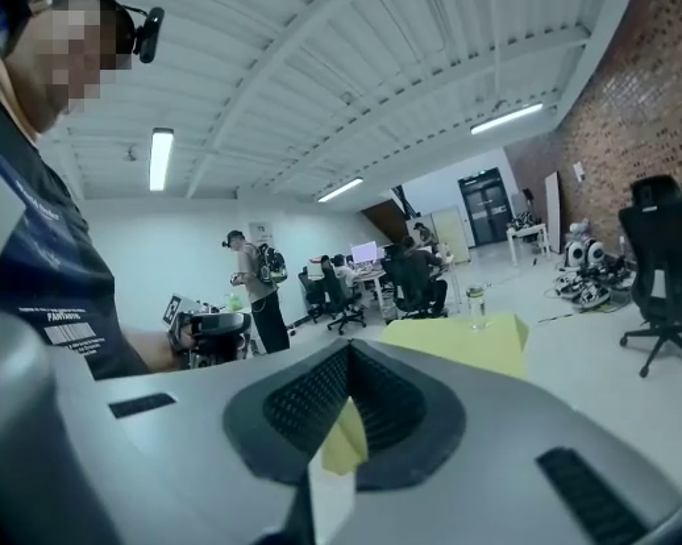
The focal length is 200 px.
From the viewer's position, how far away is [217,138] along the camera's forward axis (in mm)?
1671

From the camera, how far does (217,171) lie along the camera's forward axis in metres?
2.642

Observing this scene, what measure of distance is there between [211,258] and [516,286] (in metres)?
4.892

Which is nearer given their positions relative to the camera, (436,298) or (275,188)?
(436,298)

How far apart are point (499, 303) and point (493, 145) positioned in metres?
2.909

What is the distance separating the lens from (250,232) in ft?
11.393

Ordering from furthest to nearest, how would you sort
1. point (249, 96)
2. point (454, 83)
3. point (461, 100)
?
1. point (461, 100)
2. point (454, 83)
3. point (249, 96)

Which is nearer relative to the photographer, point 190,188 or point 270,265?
point 270,265

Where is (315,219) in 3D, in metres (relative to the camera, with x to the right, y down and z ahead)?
(-0.634, -1.296, 4.718)

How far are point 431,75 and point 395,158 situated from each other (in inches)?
80.71

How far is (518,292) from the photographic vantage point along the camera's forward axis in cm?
224.9

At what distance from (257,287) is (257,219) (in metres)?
1.985

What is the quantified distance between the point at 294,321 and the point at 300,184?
2.884 metres

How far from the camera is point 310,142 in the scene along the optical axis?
256.0 cm

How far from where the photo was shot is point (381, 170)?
3829 mm

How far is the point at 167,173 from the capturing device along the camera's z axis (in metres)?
2.156

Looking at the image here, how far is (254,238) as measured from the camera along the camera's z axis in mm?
3507

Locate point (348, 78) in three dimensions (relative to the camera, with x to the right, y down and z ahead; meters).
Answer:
(0.058, -1.943, 1.458)

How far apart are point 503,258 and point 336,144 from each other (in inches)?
190.90

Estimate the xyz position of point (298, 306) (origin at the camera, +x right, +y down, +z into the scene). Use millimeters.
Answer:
(-872, 694, 4045)

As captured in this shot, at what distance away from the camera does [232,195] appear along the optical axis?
3.415 meters

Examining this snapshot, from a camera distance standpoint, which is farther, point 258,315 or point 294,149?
point 294,149

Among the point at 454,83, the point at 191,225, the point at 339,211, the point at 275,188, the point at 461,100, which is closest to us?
the point at 454,83
